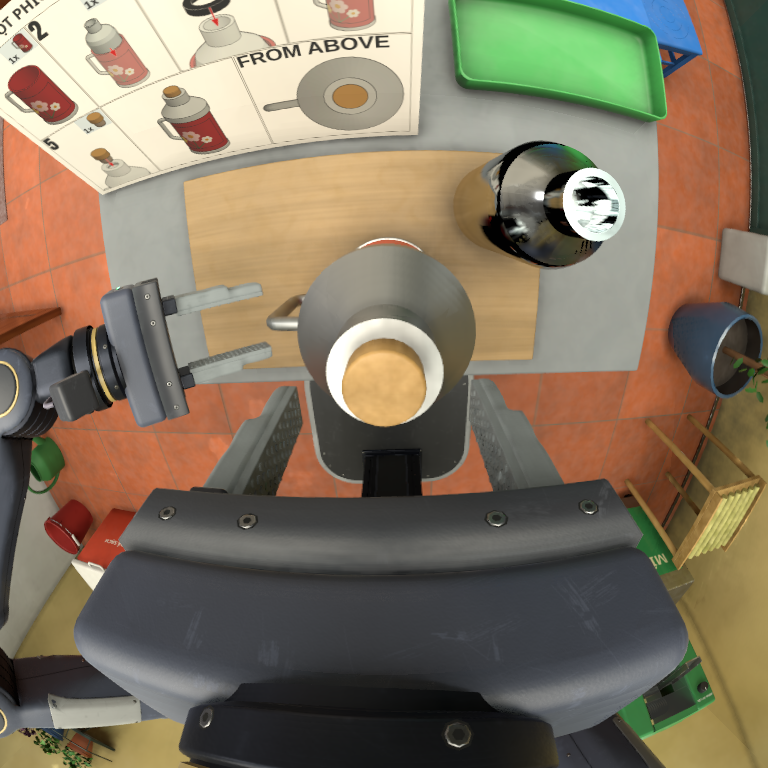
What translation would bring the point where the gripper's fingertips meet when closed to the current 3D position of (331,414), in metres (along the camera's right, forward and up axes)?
(-0.152, 0.897, -0.080)

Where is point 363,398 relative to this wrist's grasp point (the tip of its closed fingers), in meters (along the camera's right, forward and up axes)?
(-0.010, 0.009, 0.001)

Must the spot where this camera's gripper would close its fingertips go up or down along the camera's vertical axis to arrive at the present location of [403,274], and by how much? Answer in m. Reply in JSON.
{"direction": "up", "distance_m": 0.072}

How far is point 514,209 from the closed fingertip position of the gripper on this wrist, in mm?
151

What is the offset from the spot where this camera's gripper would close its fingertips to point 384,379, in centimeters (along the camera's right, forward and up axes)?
(0.0, 0.5, 1.0)

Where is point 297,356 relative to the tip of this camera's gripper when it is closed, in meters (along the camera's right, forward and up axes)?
(-0.107, 0.285, 0.042)

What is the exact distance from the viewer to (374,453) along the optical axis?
1.105 meters

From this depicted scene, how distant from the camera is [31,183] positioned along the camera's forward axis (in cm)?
91.1

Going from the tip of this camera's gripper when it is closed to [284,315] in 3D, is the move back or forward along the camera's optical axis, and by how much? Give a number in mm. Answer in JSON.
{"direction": "forward", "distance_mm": 149}

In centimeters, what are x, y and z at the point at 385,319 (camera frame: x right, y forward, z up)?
(0.1, 17.5, 3.1)

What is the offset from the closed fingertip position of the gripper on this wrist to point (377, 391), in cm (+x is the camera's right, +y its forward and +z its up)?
(-0.3, 0.7, 0.5)

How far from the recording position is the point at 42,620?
49.84 inches

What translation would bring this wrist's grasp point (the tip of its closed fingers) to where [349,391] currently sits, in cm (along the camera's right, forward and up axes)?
(-1.6, 0.8, 0.5)

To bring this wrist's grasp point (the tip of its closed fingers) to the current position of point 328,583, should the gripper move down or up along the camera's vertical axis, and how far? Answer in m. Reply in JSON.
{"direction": "down", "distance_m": 0.025}

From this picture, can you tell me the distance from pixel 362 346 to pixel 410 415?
0.040 m

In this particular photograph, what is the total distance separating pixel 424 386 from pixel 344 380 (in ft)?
0.121

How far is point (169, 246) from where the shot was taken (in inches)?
15.60

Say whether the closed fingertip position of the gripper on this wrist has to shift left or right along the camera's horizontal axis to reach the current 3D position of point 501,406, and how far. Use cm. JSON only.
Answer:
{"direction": "right", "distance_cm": 4.4}

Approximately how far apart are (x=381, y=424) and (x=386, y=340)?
0.133 feet

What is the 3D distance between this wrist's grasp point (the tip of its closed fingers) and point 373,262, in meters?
0.095
